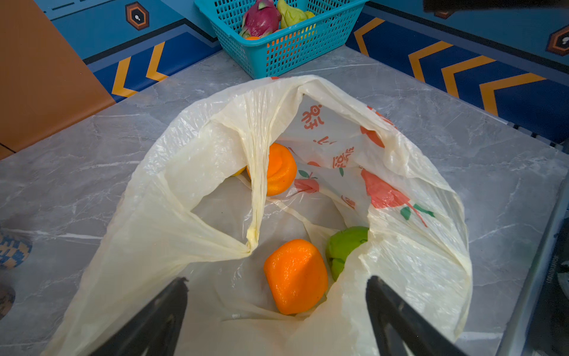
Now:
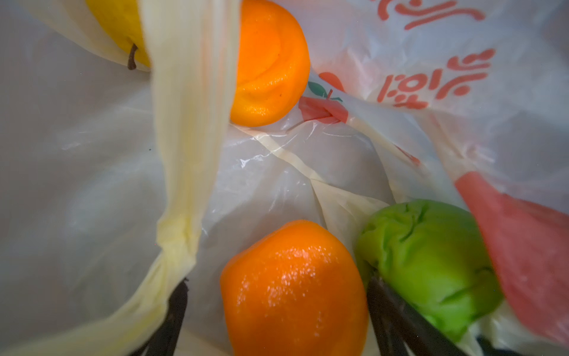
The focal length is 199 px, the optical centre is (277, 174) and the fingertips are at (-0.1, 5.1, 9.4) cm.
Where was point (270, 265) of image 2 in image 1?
[284, 254]
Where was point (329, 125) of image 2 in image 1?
[311, 193]
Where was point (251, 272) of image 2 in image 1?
[276, 257]
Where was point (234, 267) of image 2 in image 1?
[272, 259]
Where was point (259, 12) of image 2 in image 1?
[272, 148]
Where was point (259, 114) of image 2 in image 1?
[275, 189]
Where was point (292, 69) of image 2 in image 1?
[288, 169]
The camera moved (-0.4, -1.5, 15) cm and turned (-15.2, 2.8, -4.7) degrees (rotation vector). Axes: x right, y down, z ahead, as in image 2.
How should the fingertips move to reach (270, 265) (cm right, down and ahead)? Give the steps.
Match in image 1: (284, 254)
Lens distortion: small
Corrected for the turn = (284, 254) rotated by (15.2, -2.8, 4.7) degrees = (270, 197)
Parallax in y = 197 - 265 = -68 px
Pixels from centre = 197 - 174 = 23 px
Depth = (focal length * move down - pixels from centre * move ahead) / parallax = (199 * (-1.5) - 23 * 15) / (-68) = (-298.5 - 345) / (-68) = -643.5 / (-68) = 9.5 cm
Right of the camera ~ -0.3 cm
Down from the camera ~ 4.0 cm
From the fingertips = (right, down, depth) - fingertips = (-0.3, 4.0, 9.5) - (-0.1, 5.1, 9.4) = (-0.2, -1.1, 0.1) cm
Between the fingers? maybe
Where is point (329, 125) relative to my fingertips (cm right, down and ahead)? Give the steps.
Match in image 1: (311, 193)
Lens distortion: small
Corrected for the turn = (311, 193) rotated by (15.2, -2.8, 4.7) degrees = (302, 142)
Parallax in x = 302 - 329 = -27 px
Pixels from centre = 302 - 277 = 25 px
Depth = (focal length * move right - pixels from centre * move ahead) / parallax = (199 * (-0.4) - 25 * 15) / (-27) = (-79.6 - 375) / (-27) = -454.6 / (-27) = 16.8 cm
Right of the camera ~ 4.4 cm
Down from the camera ~ -3.9 cm
From the fingertips = (right, down, depth) - fingertips = (4.4, -3.9, 16.8) - (-0.1, 5.1, 9.4) = (4.5, -9.0, 7.4) cm
Between the fingers? no
